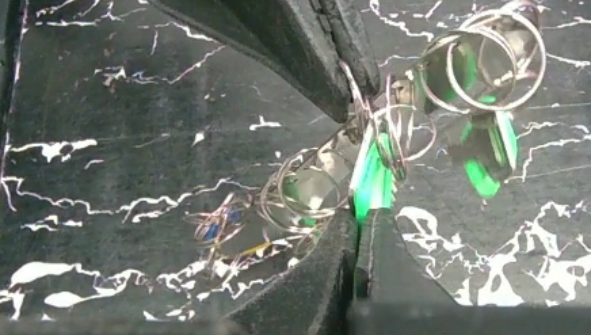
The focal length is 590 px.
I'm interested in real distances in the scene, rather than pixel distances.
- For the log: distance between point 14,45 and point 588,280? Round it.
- Around 34 cm, point to point.
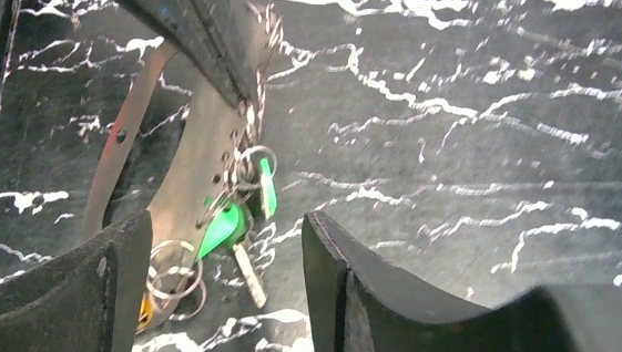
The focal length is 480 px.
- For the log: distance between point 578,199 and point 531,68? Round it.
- Around 8 cm, point to point.
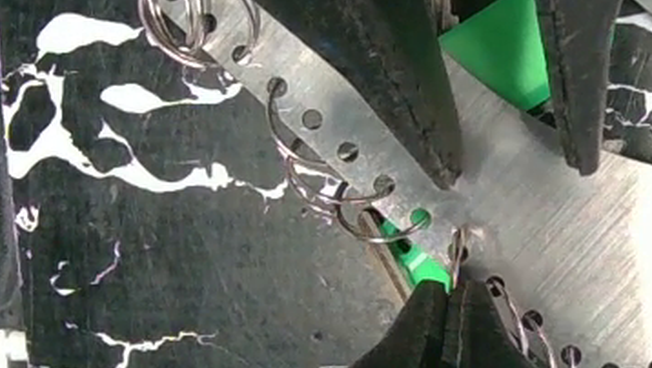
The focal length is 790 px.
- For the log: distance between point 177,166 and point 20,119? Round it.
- Around 4 cm, point to point.
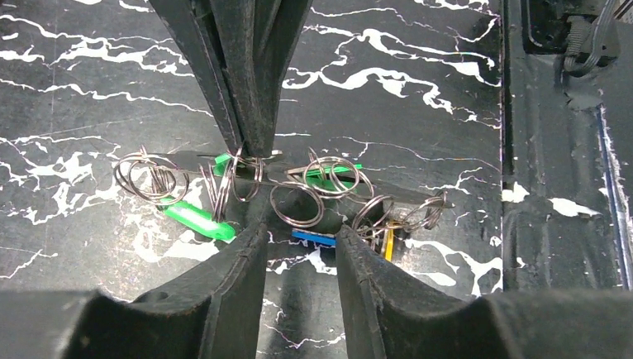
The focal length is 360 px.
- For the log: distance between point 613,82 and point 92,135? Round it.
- Around 38 cm, point to point.
